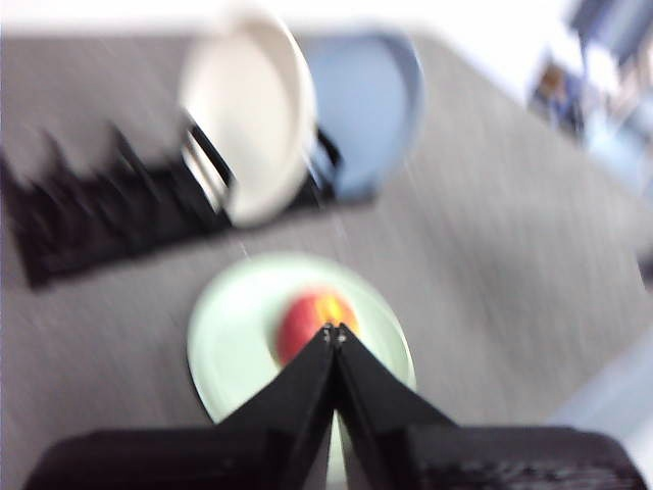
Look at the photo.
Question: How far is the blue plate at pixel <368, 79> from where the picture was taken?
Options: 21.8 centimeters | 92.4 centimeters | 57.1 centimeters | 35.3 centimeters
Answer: 57.1 centimeters

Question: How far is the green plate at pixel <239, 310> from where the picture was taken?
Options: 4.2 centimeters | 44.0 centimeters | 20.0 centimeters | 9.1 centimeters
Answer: 44.0 centimeters

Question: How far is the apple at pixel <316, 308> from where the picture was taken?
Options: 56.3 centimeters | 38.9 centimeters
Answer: 38.9 centimeters

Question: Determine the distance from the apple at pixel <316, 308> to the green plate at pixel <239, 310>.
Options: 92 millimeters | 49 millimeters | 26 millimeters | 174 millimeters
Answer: 92 millimeters

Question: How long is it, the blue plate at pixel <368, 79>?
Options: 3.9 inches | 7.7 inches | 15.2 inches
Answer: 7.7 inches

